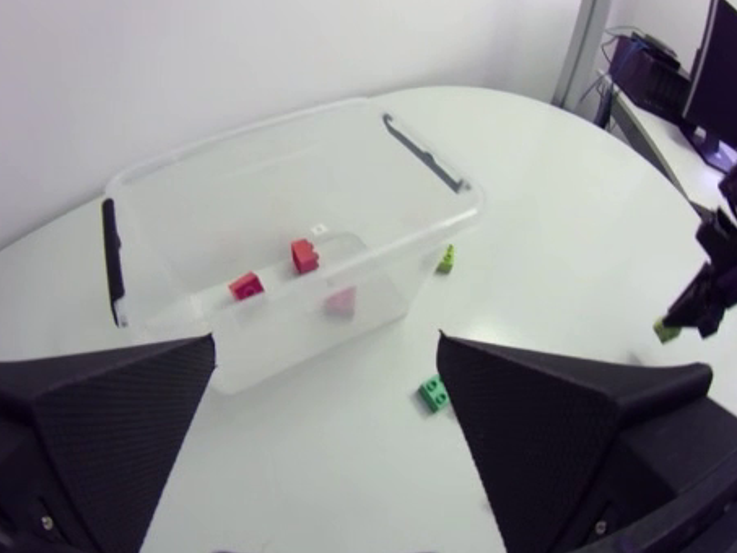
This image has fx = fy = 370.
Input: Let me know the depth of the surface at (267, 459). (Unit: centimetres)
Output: ~31 cm
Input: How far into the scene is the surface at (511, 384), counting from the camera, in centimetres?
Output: ~7 cm
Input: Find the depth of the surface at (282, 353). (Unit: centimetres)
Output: ~32 cm
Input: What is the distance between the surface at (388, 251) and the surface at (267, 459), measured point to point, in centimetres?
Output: ~23 cm
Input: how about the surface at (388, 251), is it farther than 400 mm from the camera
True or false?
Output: False
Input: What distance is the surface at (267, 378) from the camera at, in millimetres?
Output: ~356 mm
